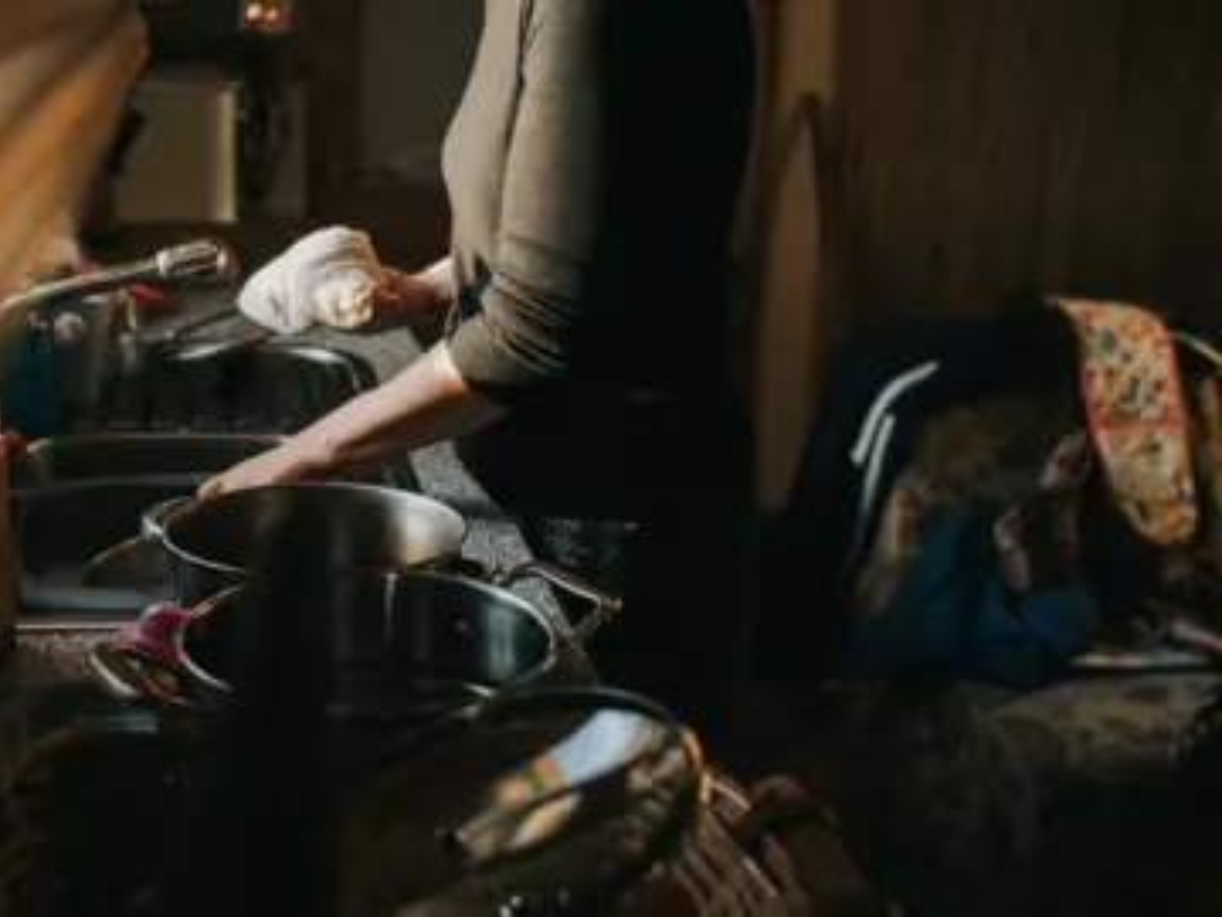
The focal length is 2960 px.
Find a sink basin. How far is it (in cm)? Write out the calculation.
Location: (110, 511)
Edge pixels: (18, 548), (405, 463)
Size in pixels = sqrt((405 - 18)^2 + (548 - 463)^2) = 396 px
Real size: about 36.3 cm
Depth = focal length * real size / size in pixels = 2960 * 36.3 / 396 = 271.3 cm
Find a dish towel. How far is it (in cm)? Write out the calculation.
Location: (317, 283)
Edge pixels: (239, 310), (378, 263)
Size in pixels = sqrt((378 - 239)^2 + (310 - 263)^2) = 147 px
Real size: about 14.3 cm
Depth = focal length * real size / size in pixels = 2960 * 14.3 / 147 = 287.9 cm
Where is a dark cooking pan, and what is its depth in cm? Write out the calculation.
Location: (371, 646)
Edge pixels: (93, 660), (616, 613)
Size in pixels = sqrt((616 - 93)^2 + (660 - 613)^2) = 525 px
Real size: about 33.7 cm
Depth = focal length * real size / size in pixels = 2960 * 33.7 / 525 = 190.0 cm
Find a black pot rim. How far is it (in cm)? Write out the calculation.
Location: (385, 575)
Edge pixels: (178, 640), (558, 633)
Size in pixels = sqrt((558 - 178)^2 + (640 - 633)^2) = 380 px
Real size: about 24.1 cm
Depth = focal length * real size / size in pixels = 2960 * 24.1 / 380 = 187.7 cm
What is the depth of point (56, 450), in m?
2.773
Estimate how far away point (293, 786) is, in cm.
128.2
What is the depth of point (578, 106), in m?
2.503
